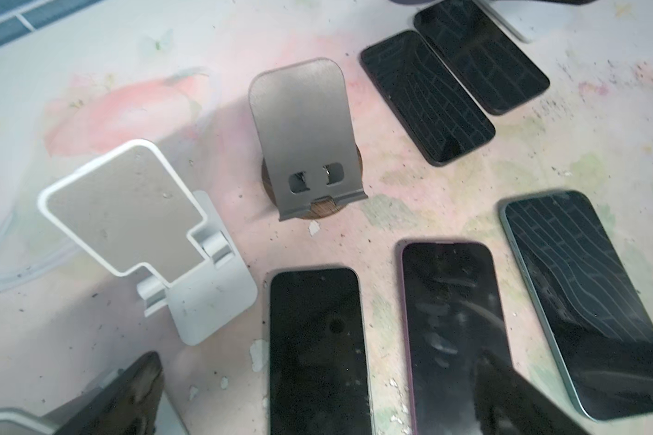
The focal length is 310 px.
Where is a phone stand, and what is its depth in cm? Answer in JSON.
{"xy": [123, 206], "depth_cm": 17.6}
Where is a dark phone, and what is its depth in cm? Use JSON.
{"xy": [318, 345], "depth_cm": 22.9}
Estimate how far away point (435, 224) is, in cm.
26.4
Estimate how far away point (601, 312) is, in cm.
22.9
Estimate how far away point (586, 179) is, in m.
0.275
